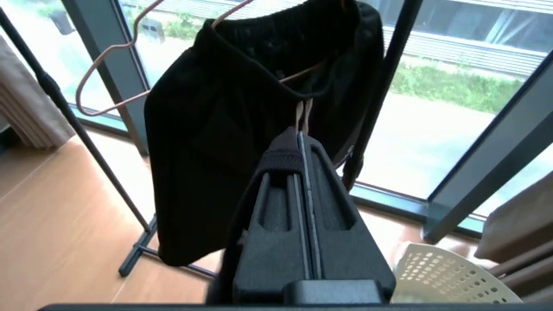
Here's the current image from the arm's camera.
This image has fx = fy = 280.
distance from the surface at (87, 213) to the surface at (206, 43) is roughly 123.1 cm
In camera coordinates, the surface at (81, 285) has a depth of 105.2 cm.
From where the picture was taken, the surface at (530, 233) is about 82.8 cm away.
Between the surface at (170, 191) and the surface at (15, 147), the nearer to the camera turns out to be the surface at (170, 191).
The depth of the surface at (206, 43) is 32.8 cm.
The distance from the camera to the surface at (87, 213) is 122.6 cm.
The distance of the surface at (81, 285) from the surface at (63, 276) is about 8.6 cm.
